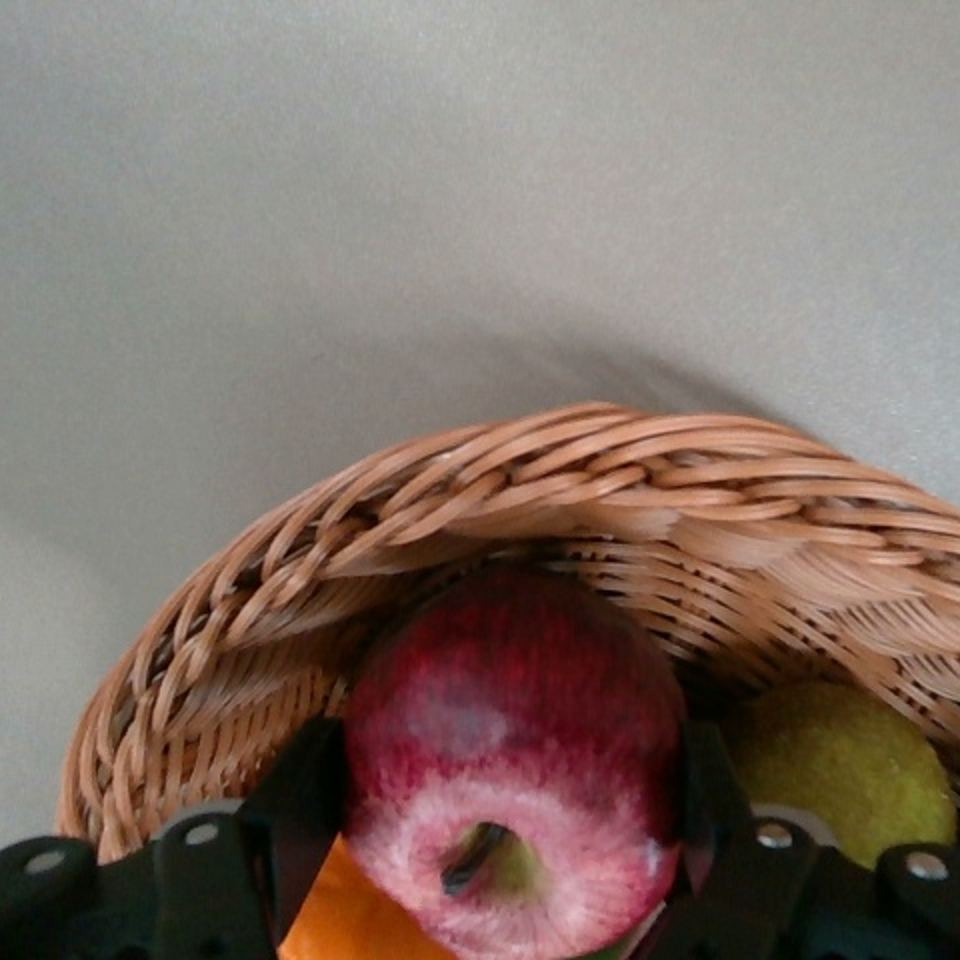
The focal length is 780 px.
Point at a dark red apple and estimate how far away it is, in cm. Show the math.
Pixel: (513, 701)
Opposite edges: (347, 763), (679, 763)
Size in the image = 679 - 347 = 332 px
True size ≈ 5.9 cm
Distance = focal length * true size / size in the image = 780 * 5.9 / 332 = 13.9 cm
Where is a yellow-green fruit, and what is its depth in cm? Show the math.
Pixel: (845, 771)
Opposite edges: (735, 712), (954, 827)
Size in the image = sqrt((954 - 735)^2 + (827 - 712)^2) = 247 px
True size ≈ 5.5 cm
Distance = focal length * true size / size in the image = 780 * 5.5 / 247 = 17.4 cm
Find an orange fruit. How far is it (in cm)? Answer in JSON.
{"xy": [343, 921], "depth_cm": 16.1}
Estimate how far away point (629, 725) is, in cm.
13.4
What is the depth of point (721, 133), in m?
0.184
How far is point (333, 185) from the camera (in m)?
0.192
